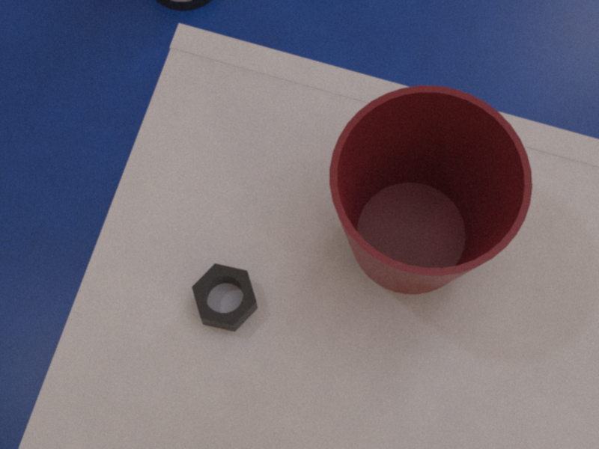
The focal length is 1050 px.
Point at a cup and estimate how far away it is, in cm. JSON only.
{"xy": [428, 186], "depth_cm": 48.9}
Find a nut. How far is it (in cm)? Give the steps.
Location: (216, 279)
Opposite edges: (215, 263), (234, 331)
Span in the image = √((234 - 215)² + (331 - 263)²) = 71 px
Real span ≈ 3.2 cm
Depth = focal length · real span / span in the image = 1050 · 3.2 / 71 = 47.3 cm
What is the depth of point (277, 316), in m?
0.474
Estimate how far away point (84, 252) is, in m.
0.770
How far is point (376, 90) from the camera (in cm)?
50.7
